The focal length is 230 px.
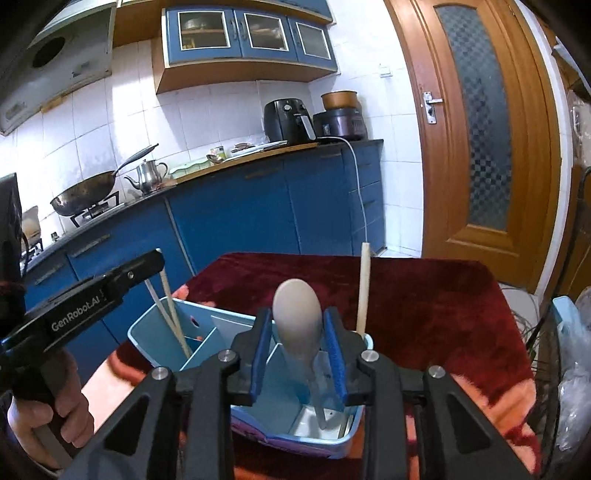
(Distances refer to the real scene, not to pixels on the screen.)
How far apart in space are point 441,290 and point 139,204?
75.1 cm

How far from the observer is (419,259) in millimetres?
358

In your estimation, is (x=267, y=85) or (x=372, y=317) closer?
(x=372, y=317)

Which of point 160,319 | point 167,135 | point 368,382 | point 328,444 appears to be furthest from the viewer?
point 167,135

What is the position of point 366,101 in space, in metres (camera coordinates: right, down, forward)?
(0.445, -0.973, 1.131)

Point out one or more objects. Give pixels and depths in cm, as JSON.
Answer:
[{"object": "spoon", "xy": [296, 313], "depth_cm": 10.7}]

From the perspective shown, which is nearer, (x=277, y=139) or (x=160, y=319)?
(x=160, y=319)

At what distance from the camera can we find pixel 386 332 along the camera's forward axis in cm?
24.4

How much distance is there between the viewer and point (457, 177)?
35.71 inches

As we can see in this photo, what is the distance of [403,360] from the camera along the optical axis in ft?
0.67

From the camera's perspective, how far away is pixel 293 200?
0.92m

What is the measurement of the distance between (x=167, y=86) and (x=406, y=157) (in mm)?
1380

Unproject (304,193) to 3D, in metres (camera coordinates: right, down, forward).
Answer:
(0.036, -0.270, 0.947)

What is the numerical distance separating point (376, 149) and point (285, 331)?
1.41m

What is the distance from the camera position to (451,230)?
3.470 ft

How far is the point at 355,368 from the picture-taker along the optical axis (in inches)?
2.93

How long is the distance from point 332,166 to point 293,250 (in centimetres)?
44.5

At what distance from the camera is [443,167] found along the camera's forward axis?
3.079 feet
